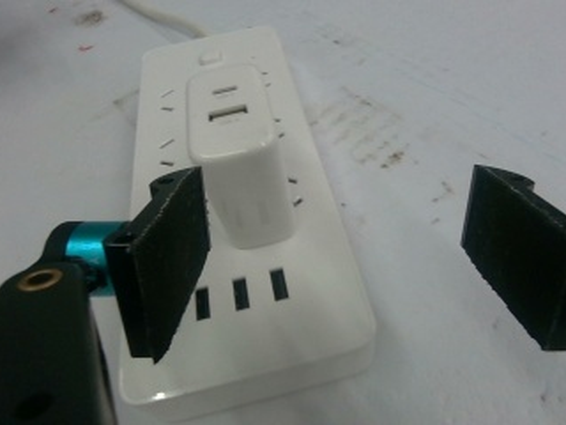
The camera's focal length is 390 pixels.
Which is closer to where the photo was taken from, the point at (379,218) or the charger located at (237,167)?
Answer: the charger located at (237,167)
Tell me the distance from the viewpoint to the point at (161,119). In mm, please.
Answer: 207mm
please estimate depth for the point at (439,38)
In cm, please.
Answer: 26.9cm
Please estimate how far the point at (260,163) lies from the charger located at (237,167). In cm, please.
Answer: 0.7cm
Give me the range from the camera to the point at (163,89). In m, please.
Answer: 0.223m
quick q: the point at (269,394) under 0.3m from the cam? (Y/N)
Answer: Y
